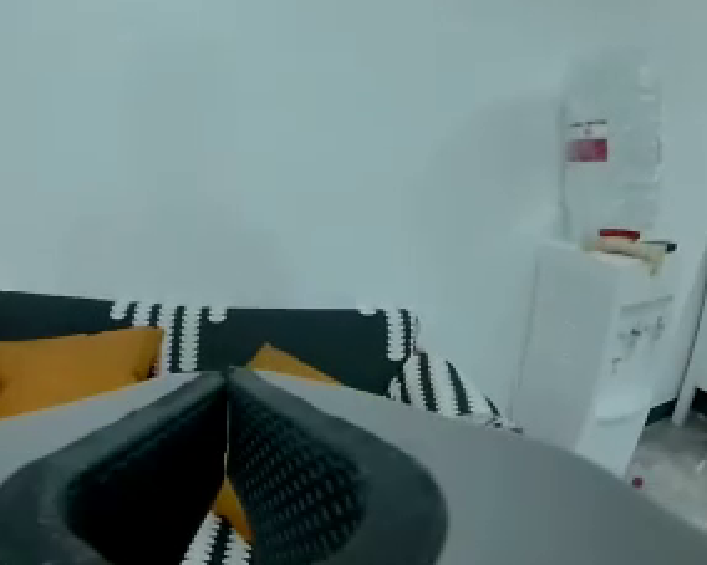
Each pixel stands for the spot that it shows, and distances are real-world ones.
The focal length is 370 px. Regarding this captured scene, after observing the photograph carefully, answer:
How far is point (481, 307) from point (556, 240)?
292 millimetres

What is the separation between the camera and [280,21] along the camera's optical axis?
80.8 centimetres

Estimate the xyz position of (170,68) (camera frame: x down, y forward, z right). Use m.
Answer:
(-0.538, 0.769, -0.446)

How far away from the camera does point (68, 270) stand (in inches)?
33.21

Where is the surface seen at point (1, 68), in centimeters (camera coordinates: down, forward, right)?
(-56.2, 62.6, -96.2)

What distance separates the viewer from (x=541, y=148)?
3.575ft

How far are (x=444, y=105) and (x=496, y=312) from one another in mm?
612

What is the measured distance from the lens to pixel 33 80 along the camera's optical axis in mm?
669

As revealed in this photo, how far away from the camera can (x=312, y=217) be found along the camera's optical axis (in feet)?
3.185

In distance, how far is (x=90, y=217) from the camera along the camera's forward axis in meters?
0.823

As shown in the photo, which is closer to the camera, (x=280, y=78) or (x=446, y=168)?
(x=280, y=78)

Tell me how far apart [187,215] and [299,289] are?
35.6cm

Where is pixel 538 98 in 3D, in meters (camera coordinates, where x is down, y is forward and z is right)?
(-0.506, 1.049, 0.582)

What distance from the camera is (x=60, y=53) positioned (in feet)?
2.199

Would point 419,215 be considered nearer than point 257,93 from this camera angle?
No

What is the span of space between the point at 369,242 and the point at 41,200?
91.7cm

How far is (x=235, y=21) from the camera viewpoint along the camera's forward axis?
777mm

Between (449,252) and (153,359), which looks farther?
(449,252)

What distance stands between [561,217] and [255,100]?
0.969 metres

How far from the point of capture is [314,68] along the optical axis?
34.10 inches

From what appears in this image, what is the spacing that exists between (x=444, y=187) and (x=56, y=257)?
3.594ft
